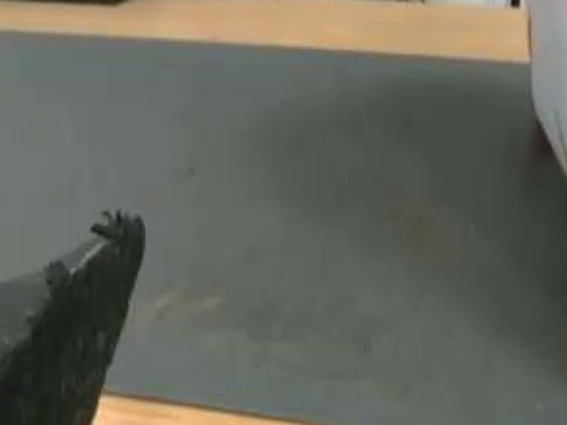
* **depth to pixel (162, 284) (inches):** 11.0
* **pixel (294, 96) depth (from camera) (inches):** 18.4
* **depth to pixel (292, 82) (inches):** 19.3
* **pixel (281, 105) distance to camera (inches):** 17.8
